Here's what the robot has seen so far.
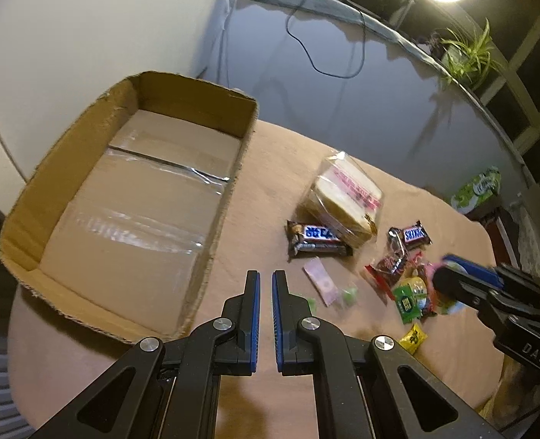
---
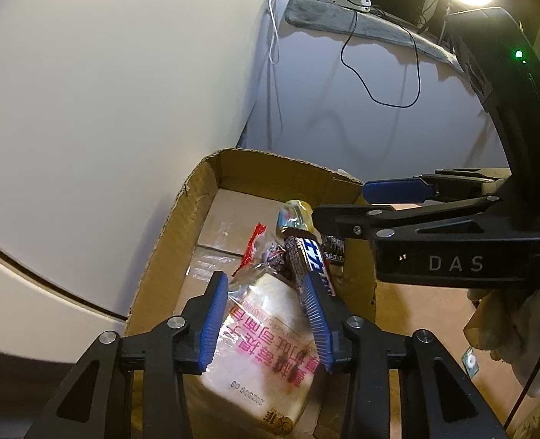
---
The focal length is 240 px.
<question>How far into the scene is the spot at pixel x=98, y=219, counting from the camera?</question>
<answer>122 mm.</answer>
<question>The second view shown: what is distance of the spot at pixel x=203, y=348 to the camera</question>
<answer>70 mm.</answer>
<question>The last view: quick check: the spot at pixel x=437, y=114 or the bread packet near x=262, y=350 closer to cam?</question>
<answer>The bread packet near x=262, y=350.</answer>
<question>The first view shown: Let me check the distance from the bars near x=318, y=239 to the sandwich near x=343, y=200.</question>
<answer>48 mm.</answer>
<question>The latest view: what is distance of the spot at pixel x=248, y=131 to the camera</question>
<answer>732 mm.</answer>
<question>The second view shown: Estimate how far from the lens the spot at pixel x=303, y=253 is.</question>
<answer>179 mm.</answer>
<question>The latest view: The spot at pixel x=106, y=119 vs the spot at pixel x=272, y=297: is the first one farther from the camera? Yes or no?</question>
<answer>No.</answer>
